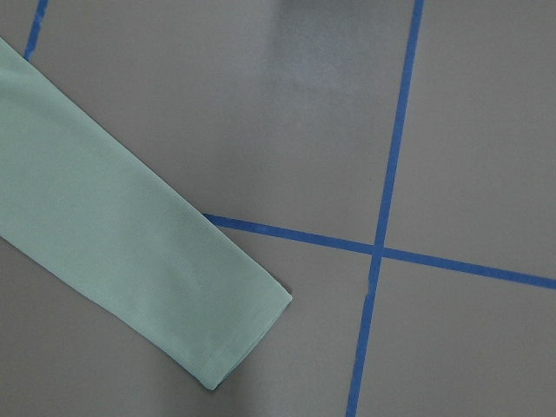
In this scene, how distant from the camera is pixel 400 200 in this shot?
415 mm

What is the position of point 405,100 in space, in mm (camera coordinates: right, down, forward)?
(133, -113, 424)

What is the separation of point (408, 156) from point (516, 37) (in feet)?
0.582

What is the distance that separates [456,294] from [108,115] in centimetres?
40.4

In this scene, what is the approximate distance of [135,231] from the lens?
0.410 m

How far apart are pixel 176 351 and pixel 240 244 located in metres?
0.123

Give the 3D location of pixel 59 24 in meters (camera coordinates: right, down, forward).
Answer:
(-0.236, -0.196, 0.430)

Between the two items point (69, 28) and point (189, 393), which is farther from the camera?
point (69, 28)

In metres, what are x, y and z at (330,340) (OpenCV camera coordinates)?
(0.052, 0.133, 0.402)

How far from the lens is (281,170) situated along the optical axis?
1.367ft

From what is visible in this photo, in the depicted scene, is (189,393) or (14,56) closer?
(189,393)

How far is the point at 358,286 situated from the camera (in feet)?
1.336

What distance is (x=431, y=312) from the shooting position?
1.330 feet

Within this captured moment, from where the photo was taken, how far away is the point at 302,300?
0.406 m

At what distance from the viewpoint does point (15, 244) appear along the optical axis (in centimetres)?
40.8

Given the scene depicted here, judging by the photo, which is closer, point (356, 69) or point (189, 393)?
point (189, 393)

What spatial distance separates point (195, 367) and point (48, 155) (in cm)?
26.5

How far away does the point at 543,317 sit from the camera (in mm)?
406

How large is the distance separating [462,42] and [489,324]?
29.7cm

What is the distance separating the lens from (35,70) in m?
0.425

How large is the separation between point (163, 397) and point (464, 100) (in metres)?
0.433
